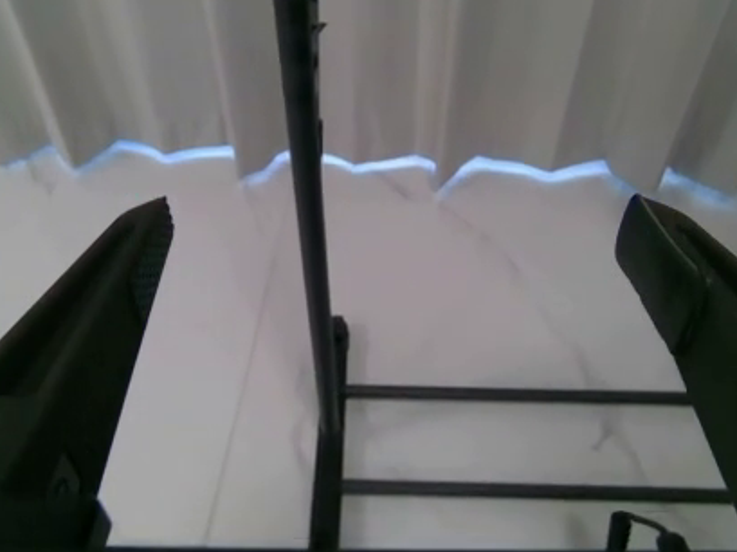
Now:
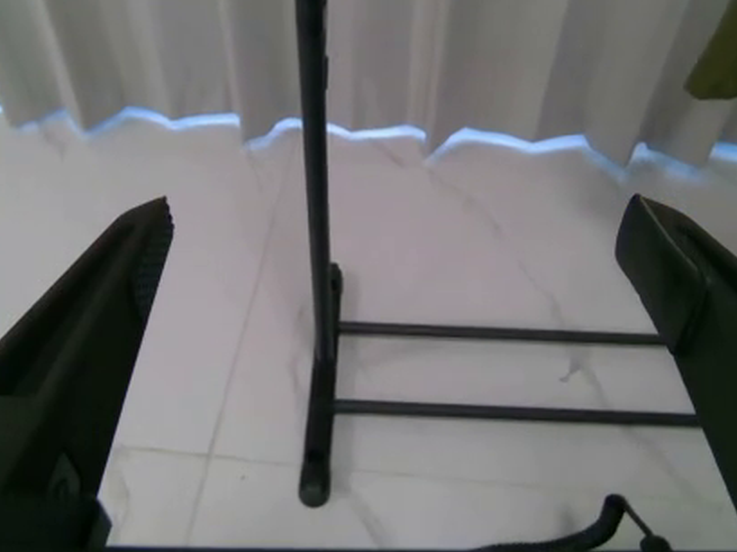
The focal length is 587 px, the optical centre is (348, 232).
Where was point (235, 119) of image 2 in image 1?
[230, 152]
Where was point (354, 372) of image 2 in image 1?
[363, 443]
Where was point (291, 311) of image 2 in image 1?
[292, 371]
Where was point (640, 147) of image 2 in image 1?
[668, 172]
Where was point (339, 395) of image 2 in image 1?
[348, 474]
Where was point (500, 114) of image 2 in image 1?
[514, 140]
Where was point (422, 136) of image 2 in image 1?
[431, 166]
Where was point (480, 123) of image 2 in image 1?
[493, 151]
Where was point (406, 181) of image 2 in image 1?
[415, 216]
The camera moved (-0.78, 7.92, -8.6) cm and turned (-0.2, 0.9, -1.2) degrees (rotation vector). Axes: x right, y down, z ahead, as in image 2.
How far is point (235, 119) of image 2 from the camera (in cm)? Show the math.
In image 1: (230, 152)
Lens distortion: small
Without the rotation = (230, 152) rotated by (0.2, -0.9, 1.2) degrees = (222, 147)
Shift in y = 147 − 119 = 28 px
Pixels from centre = 147 − 232 = -85 px
Depth = (focal length × move down − pixels from centre × move ahead) ÷ shift = (587 × 7.92 − (-85) × (-8.6)) ÷ 28 = (4649.04 − 731) ÷ 28 = 3918.04 ÷ 28 = 139.9 cm
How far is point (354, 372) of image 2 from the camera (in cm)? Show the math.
In image 1: (363, 443)
Lens distortion: small
Without the rotation = (363, 443) rotated by (0.2, -0.9, 1.2) degrees = (349, 441)
Shift in y = 441 − 372 = 69 px
Pixels from centre = 441 − 232 = 209 px
Depth = (focal length × move down − pixels from centre × move ahead) ÷ shift = (587 × 7.92 − 209 × (-8.6)) ÷ 69 = (4649.04 − (-1797.4)) ÷ 69 = 6446.44 ÷ 69 = 93.4 cm
